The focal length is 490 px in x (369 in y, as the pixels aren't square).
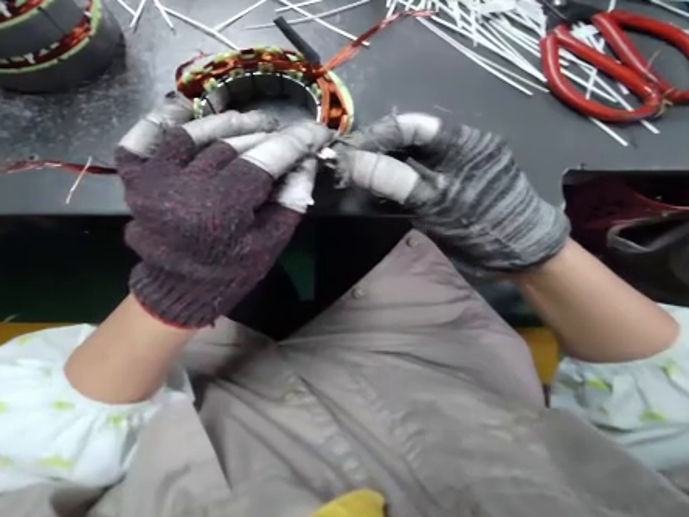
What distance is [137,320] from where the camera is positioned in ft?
0.875

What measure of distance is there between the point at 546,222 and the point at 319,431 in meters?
0.192

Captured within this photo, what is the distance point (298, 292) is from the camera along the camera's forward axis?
630mm

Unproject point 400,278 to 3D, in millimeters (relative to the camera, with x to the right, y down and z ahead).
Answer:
(55, 23, 547)

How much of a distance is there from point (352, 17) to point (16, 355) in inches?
15.45

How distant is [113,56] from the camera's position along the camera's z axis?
1.061 ft

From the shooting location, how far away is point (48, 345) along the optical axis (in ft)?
1.040

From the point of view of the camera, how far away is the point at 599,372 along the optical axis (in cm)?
34.1

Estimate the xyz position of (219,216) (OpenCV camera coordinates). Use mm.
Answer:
(-56, -24, 217)

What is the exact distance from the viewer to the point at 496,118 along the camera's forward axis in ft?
1.168

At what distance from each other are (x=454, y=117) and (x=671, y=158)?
0.149 metres

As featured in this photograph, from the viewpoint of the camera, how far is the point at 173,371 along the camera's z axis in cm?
35.4

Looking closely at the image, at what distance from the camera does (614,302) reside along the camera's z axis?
1.001ft

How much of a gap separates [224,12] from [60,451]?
39.1 cm

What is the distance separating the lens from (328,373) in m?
0.373

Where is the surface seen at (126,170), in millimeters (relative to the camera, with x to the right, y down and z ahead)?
(-111, -57, 234)
